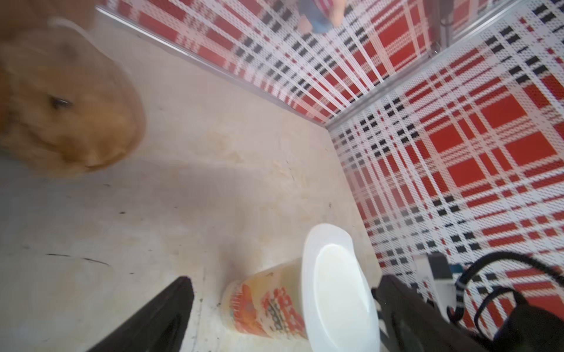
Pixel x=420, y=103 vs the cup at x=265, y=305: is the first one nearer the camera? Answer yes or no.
no
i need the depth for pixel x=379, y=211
approximately 77.1 cm
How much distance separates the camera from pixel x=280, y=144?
approximately 53.3 cm
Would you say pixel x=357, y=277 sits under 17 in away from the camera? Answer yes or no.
yes
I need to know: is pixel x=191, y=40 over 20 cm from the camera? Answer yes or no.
yes
